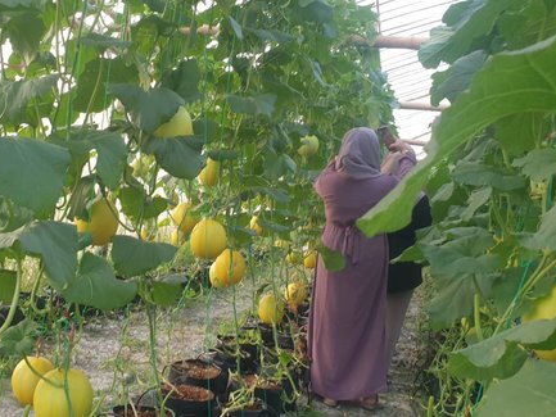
The Euclidean distance from the dark headscarf at (358, 154) to the spot at (72, 102) measures 213 cm.
Taking depth into account, the spot at (30, 190) and the woman in purple dress at (357, 281) are 268 cm apart.
The z-distance from the camera to the spot at (30, 190) is 202 cm.
